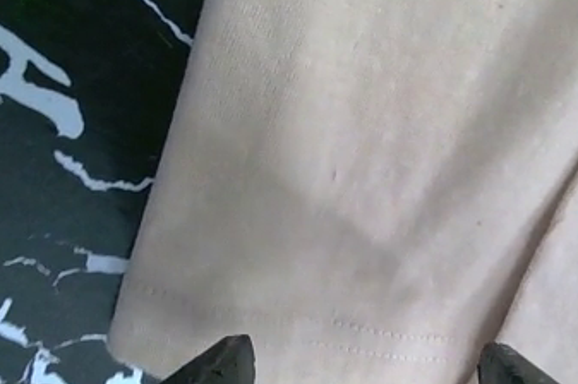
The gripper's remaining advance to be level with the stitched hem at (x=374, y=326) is 2.8 centimetres.
